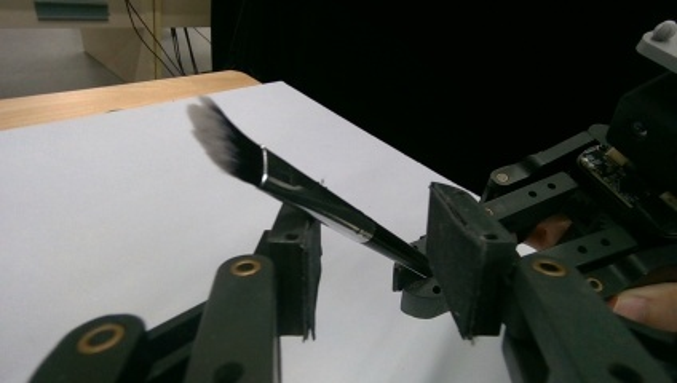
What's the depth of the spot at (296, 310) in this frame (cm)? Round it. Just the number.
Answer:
8
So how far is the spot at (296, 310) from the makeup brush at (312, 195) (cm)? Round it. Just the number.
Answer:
3
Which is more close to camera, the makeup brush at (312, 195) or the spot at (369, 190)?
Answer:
makeup brush at (312, 195)
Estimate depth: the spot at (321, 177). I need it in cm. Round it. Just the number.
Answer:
40
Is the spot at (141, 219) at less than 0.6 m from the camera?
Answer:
Yes
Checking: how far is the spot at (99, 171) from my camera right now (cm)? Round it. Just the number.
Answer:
31
